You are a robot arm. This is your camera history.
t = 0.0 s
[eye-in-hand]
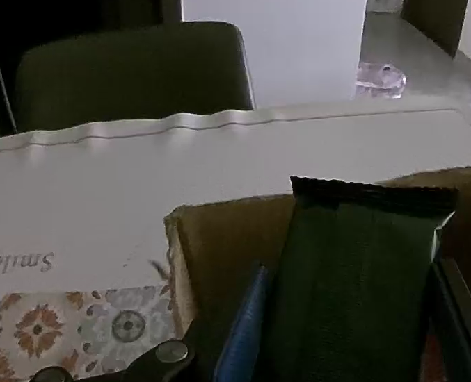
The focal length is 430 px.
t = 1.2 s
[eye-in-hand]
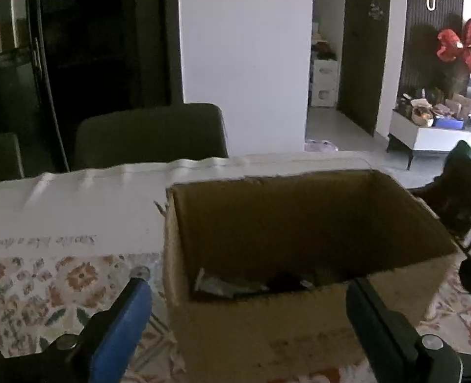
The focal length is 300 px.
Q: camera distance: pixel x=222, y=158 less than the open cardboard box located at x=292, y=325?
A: Nope.
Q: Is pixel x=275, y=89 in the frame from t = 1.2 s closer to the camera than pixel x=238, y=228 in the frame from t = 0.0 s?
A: Nope.
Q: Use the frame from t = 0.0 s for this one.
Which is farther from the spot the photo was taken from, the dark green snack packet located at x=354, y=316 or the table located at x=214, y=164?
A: The table.
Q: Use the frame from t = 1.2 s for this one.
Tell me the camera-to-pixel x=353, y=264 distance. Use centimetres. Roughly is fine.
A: 38 cm.
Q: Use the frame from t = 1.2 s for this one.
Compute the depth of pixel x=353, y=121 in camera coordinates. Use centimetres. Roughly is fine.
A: 316 cm.
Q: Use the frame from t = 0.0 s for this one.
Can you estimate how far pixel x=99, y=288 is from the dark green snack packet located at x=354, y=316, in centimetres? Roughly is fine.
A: 33 cm.
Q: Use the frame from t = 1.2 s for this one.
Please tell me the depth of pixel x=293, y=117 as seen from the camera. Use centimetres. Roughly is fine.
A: 147 cm.
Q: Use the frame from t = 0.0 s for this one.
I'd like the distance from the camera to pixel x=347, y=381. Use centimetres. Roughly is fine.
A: 10 cm.
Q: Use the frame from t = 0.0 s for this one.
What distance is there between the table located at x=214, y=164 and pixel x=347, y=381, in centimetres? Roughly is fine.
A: 43 cm.
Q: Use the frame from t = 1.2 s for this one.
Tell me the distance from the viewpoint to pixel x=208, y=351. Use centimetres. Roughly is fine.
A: 20 cm.
